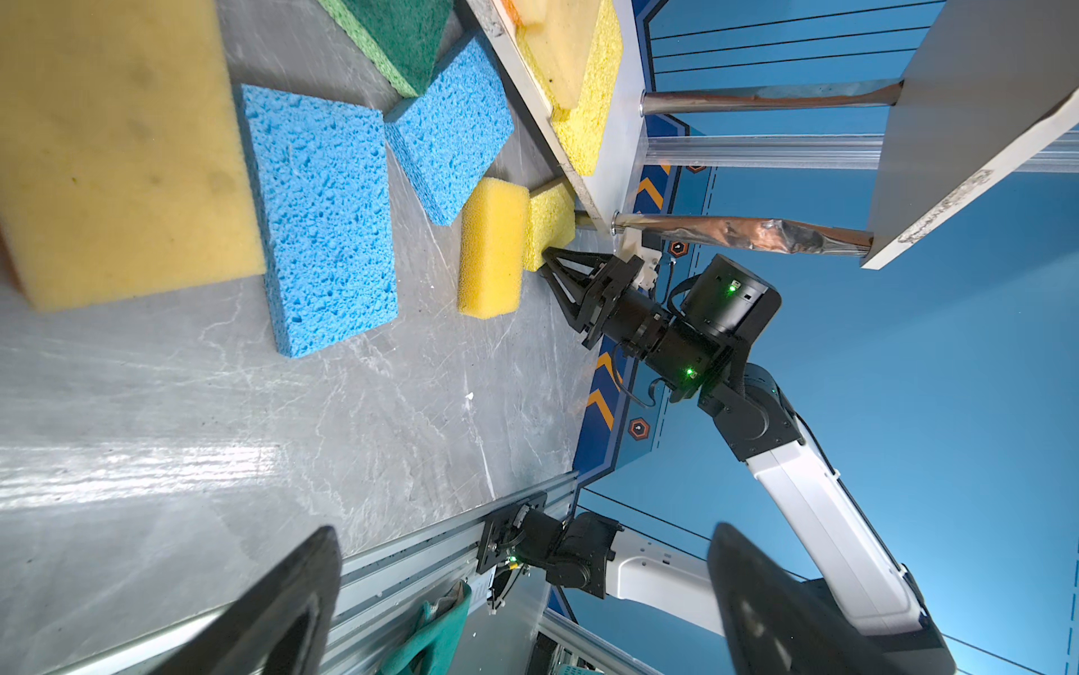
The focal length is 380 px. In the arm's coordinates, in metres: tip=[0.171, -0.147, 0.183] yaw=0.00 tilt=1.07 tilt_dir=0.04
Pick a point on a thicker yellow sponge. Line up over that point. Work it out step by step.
Thicker yellow sponge: pixel (125, 188)
Where the gripper would land: (176, 368)
Error right in the image ~ 0.000 m
Error up in the image ~ 0.073 m
Image right, in the arm's axes = (cos(yaw), sin(yaw)) = (cos(0.00), sin(0.00)) = (1.000, 0.000)
Image up, in the arm's axes = (-sin(yaw), cos(yaw)) = (0.000, 1.000)
Move = error right * image right + error up * image up = 0.000 * (1.000, 0.000) + 0.073 * (0.000, 1.000) = (0.000, 0.073) m
Goal = tip + move = (0.171, -0.147) + (0.000, 0.073) = (0.171, -0.074) m
Length of the move = sqrt(0.000**2 + 0.073**2) = 0.073 m
Lined up already (within 0.02 m)? 0.073 >= 0.02, so no
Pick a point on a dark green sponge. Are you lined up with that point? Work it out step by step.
Dark green sponge: pixel (395, 29)
Where the gripper would land: (176, 368)
Error right in the image ~ 0.137 m
Error up in the image ~ 0.141 m
Image right, in the arm's axes = (cos(yaw), sin(yaw)) = (cos(0.00), sin(0.00)) = (1.000, 0.000)
Image up, in the arm's axes = (-sin(yaw), cos(yaw)) = (0.000, 1.000)
Move = error right * image right + error up * image up = 0.137 * (1.000, 0.000) + 0.141 * (0.000, 1.000) = (0.137, 0.141) m
Goal = tip + move = (0.171, -0.147) + (0.137, 0.141) = (0.308, -0.006) m
Length of the move = sqrt(0.137**2 + 0.141**2) = 0.197 m
Lined up (within 0.02 m)? 0.197 >= 0.02, so no
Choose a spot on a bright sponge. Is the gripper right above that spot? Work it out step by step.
Bright sponge: pixel (316, 151)
Where the gripper would land: (176, 368)
Error right in the image ~ 0.079 m
Error up in the image ~ 0.083 m
Image right, in the arm's axes = (cos(yaw), sin(yaw)) = (cos(0.00), sin(0.00)) = (1.000, 0.000)
Image up, in the arm's axes = (-sin(yaw), cos(yaw)) = (0.000, 1.000)
Move = error right * image right + error up * image up = 0.079 * (1.000, 0.000) + 0.083 * (0.000, 1.000) = (0.079, 0.083) m
Goal = tip + move = (0.171, -0.147) + (0.079, 0.083) = (0.250, -0.064) m
Length of the move = sqrt(0.079**2 + 0.083**2) = 0.115 m
Lined up (within 0.02 m)? 0.115 >= 0.02, so no
